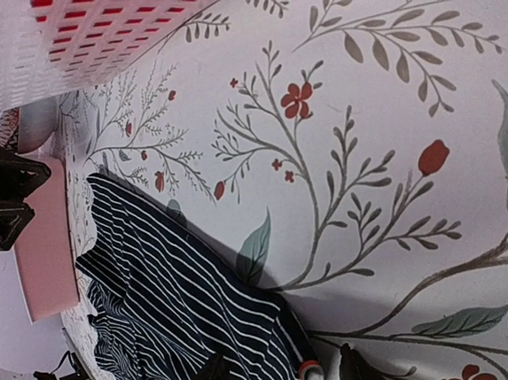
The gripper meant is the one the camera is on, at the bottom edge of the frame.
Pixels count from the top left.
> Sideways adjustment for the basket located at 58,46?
Something like 0.09 m left.
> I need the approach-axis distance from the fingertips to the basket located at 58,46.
Around 0.04 m forward.
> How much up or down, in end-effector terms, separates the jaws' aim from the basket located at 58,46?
Looks like 0.11 m up.
